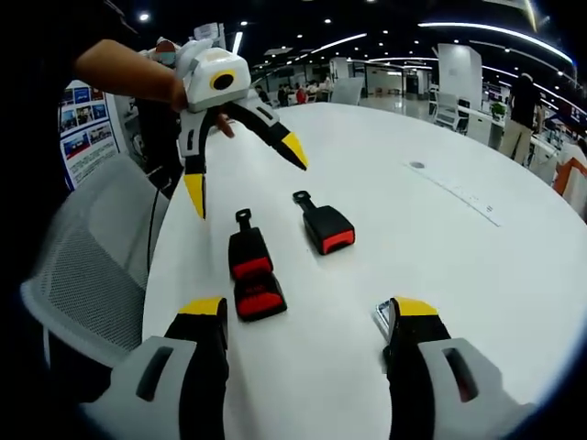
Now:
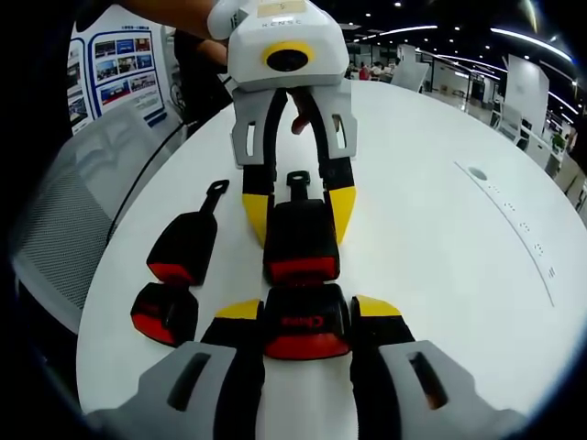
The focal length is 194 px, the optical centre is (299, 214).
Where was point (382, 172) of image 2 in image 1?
[347, 181]
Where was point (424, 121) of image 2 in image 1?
[366, 134]
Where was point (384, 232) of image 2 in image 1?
[362, 213]
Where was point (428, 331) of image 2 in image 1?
[407, 250]
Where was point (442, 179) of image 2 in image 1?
[388, 174]
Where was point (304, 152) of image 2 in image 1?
[289, 179]
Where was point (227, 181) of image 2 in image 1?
[246, 209]
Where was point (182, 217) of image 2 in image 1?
[236, 234]
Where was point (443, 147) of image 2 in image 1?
[385, 151]
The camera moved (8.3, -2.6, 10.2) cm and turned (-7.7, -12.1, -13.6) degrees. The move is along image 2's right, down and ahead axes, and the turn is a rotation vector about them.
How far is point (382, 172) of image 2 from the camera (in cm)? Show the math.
Same point in image 1: (347, 181)
Lens distortion: too large to triangulate
Estimated depth ~ 23.7 cm
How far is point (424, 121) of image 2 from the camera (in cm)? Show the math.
Same point in image 1: (366, 134)
Lens distortion: too large to triangulate
Estimated depth ~ 41.3 cm
